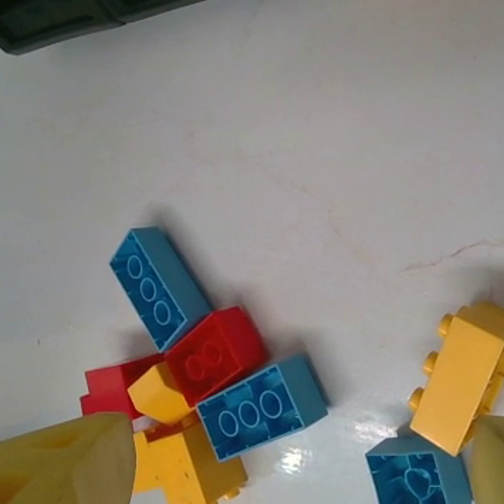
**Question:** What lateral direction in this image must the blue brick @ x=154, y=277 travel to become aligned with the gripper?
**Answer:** right

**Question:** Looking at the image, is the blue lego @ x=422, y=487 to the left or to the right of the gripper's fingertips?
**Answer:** right

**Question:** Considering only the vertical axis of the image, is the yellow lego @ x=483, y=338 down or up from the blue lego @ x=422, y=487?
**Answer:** up

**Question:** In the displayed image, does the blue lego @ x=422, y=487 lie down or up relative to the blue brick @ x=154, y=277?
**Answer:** down

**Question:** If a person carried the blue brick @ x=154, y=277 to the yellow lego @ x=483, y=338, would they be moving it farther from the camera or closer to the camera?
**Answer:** closer

